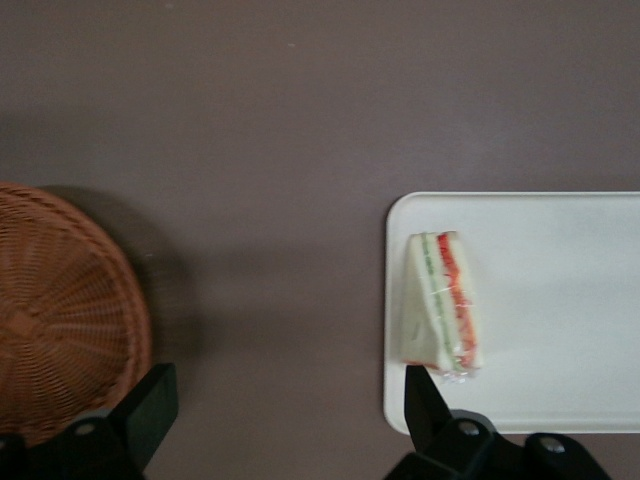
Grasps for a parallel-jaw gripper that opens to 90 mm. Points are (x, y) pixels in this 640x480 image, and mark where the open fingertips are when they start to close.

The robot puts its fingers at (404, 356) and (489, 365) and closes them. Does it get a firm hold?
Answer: Yes

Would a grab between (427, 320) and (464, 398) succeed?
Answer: No

